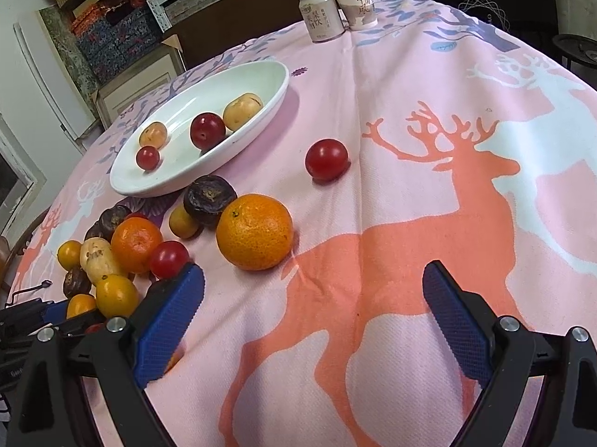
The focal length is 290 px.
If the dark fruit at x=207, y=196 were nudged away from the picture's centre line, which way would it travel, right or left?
Left

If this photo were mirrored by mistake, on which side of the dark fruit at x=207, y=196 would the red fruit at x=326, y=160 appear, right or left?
Left

